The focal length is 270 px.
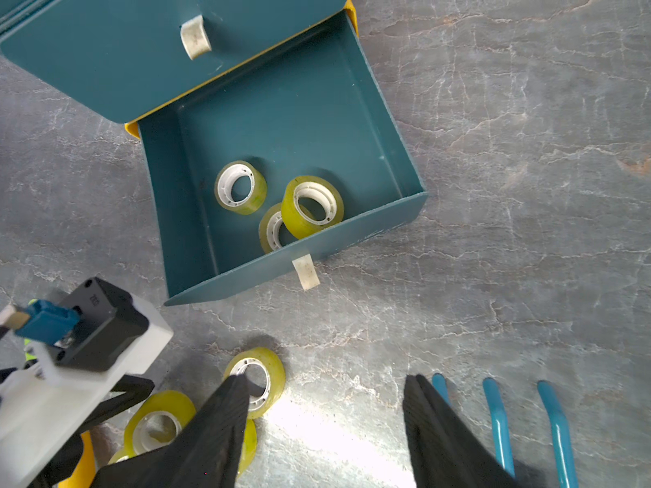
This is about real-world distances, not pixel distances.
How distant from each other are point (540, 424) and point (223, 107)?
0.35 metres

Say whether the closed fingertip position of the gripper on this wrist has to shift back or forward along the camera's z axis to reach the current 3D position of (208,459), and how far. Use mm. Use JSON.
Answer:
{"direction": "back", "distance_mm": 22}

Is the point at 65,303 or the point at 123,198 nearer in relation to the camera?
the point at 65,303

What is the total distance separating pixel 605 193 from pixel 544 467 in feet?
0.59

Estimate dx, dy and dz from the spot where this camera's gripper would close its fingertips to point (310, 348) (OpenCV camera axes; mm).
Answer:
(-11, 30, 126)

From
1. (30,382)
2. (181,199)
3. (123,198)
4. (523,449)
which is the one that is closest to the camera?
(30,382)

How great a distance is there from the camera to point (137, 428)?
202 millimetres

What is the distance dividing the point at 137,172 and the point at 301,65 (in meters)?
0.20

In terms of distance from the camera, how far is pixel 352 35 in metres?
0.19

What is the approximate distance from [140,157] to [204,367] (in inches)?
8.49

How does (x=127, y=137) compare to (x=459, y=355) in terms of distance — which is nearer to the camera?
(x=459, y=355)

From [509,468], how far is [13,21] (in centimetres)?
34.6

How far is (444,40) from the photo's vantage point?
0.24 metres

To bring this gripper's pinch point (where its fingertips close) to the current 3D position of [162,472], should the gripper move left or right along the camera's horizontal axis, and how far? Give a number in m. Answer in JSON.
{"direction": "left", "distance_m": 0.034}

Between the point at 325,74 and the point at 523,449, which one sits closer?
the point at 523,449

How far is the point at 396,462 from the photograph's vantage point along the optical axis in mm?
198

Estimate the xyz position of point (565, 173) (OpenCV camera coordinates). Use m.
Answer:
(0.178, -0.049, 0.205)

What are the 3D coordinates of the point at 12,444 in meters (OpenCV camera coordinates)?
(-0.152, 0.091, 0.133)

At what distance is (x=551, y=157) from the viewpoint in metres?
0.21

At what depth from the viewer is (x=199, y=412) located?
77 mm

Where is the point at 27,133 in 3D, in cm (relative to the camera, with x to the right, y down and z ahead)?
(-37.4, -13.0, 33.4)

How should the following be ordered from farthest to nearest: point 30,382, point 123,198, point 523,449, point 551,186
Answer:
point 123,198
point 551,186
point 523,449
point 30,382

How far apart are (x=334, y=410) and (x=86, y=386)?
0.15 meters

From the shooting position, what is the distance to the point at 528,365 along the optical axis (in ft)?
0.63

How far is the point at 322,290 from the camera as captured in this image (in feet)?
0.75

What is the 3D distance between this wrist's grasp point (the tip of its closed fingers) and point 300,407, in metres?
0.14

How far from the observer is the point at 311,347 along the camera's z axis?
222 mm
